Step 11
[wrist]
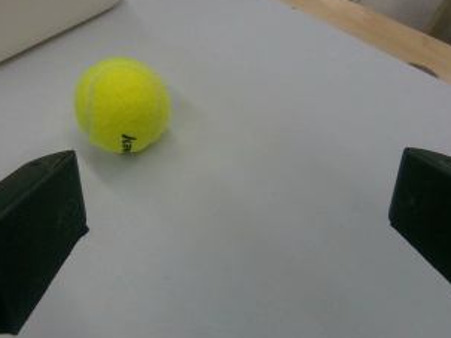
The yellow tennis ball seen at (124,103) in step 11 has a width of 0.06 m.
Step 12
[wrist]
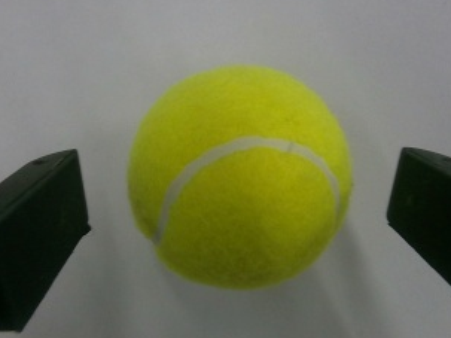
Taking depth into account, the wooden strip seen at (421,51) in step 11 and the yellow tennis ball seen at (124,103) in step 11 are 0.34 m apart.
